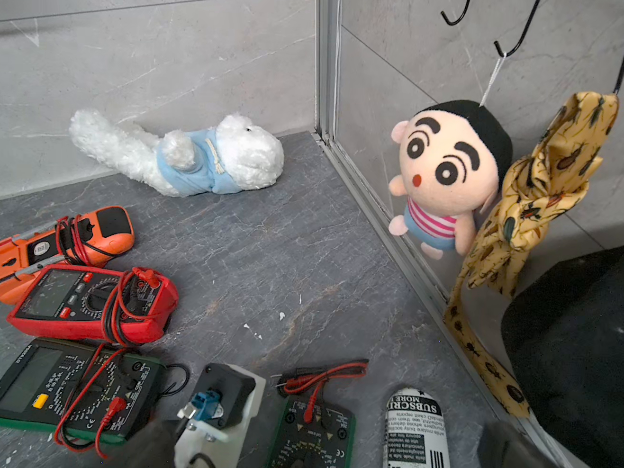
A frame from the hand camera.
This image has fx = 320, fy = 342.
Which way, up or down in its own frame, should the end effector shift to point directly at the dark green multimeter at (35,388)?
Down
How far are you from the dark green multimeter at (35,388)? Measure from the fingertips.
40.4 cm
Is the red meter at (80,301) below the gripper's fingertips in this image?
No
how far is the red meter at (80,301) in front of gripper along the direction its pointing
24.5 cm
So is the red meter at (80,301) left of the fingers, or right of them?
Left
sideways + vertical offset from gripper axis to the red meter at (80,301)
Left 29.9 cm and down 12.8 cm
